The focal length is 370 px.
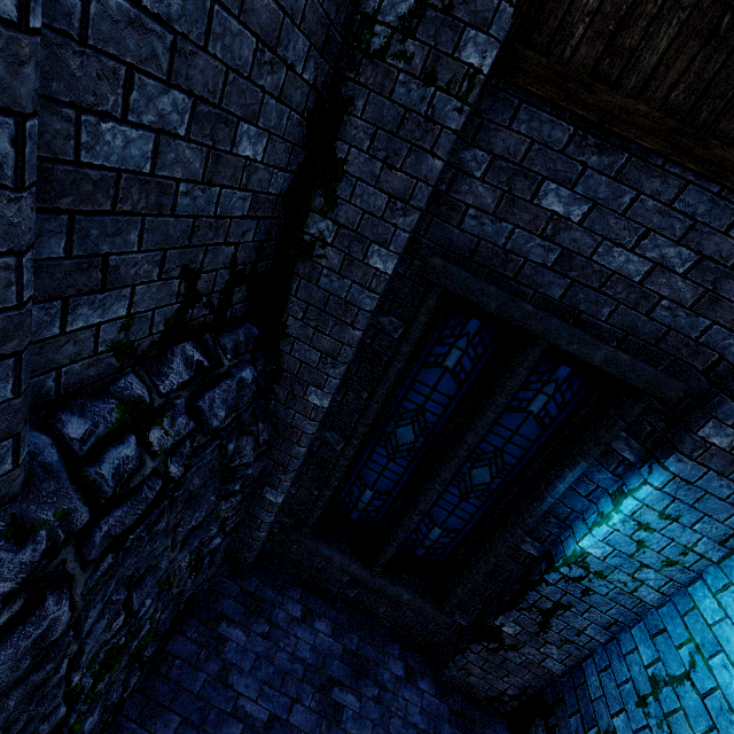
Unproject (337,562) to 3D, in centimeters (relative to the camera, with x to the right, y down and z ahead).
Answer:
(-37, 249, 468)

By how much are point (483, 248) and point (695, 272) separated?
1.59 meters

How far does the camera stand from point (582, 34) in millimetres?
2486

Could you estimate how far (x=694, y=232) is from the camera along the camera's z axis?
274 cm

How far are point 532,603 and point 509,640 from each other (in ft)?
2.20

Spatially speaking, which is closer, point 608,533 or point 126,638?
point 126,638

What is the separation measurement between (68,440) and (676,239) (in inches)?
164

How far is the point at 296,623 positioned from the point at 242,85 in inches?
215

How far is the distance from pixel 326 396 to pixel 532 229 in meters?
2.35

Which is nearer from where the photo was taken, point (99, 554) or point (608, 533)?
point (99, 554)

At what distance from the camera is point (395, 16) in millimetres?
2471

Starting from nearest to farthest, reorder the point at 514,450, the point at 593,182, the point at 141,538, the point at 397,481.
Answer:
1. the point at 141,538
2. the point at 593,182
3. the point at 514,450
4. the point at 397,481

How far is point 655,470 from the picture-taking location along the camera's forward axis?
3.21 metres

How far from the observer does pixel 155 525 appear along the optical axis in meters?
2.65

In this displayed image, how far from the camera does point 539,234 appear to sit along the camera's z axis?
298cm

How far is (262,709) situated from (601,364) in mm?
4775

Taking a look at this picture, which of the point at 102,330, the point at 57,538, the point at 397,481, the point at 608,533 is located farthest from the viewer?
the point at 397,481

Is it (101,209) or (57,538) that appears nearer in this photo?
(101,209)

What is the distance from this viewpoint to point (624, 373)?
3.07 m

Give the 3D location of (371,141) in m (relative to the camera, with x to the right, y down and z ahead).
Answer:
(0.03, -1.70, 2.77)

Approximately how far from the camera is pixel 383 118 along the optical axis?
270cm

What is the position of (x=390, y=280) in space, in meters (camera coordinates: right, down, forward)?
(0.22, -0.80, 3.39)

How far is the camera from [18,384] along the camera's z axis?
1.31 m
